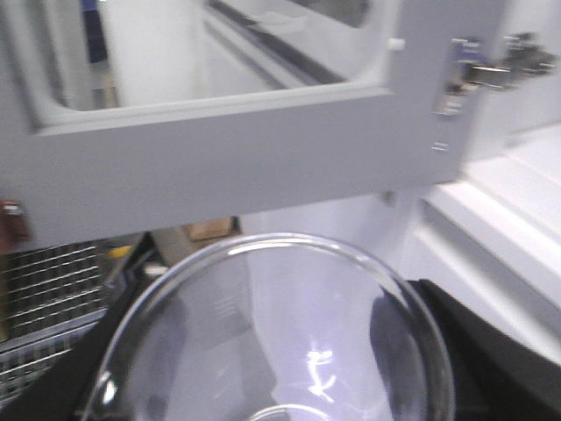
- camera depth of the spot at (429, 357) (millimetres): 88
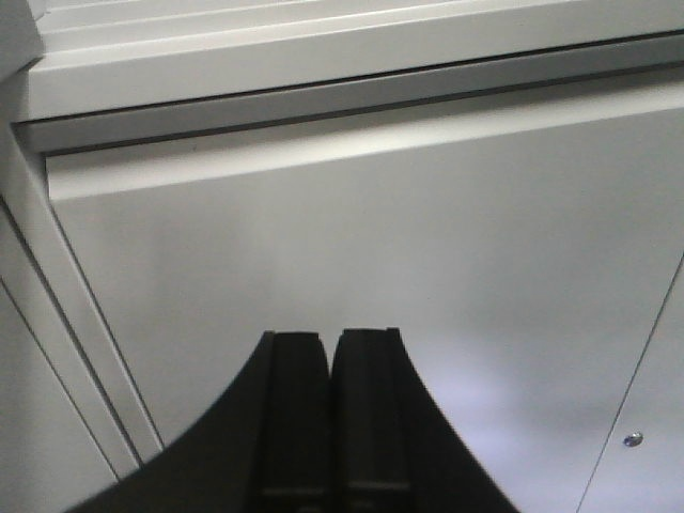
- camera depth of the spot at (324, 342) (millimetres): 395
